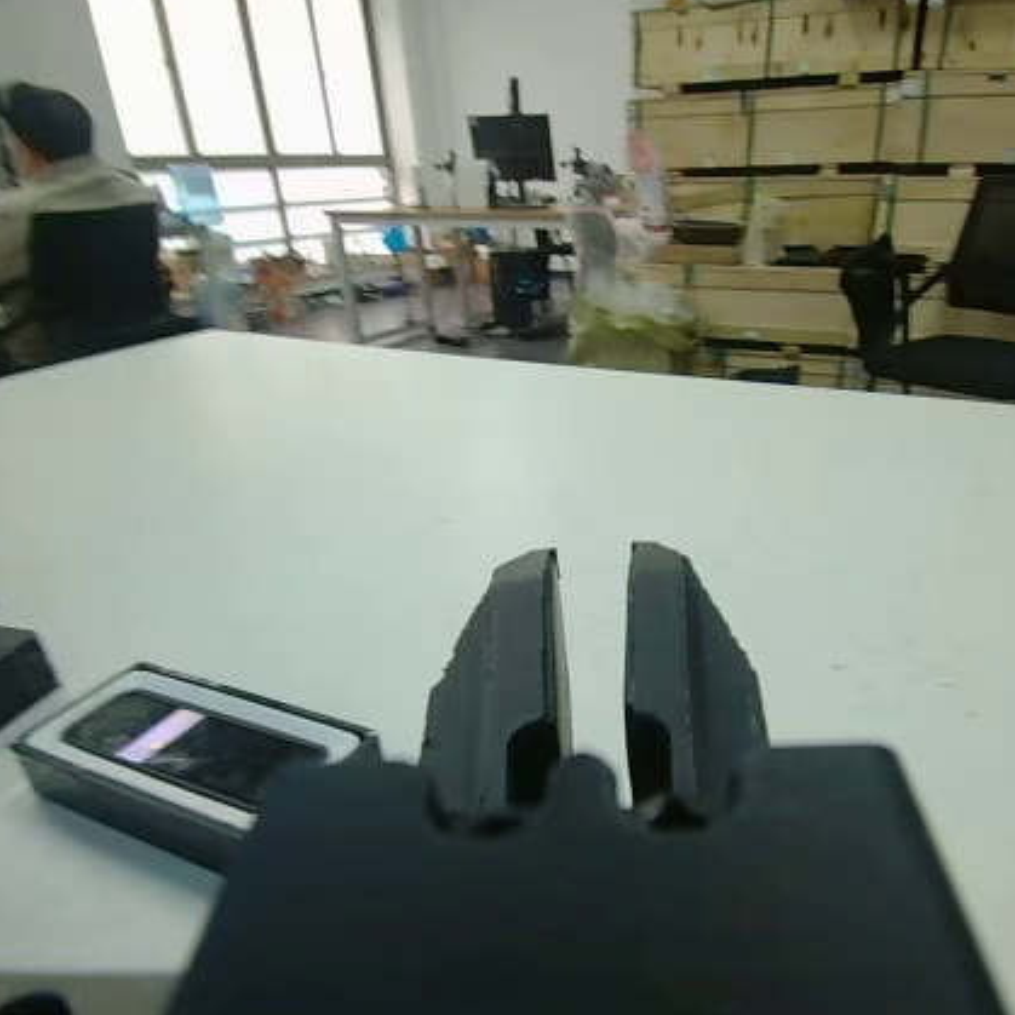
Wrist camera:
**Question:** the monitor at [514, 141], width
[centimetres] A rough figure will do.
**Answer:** about 36 centimetres

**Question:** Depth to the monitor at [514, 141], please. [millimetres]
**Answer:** about 3283 millimetres

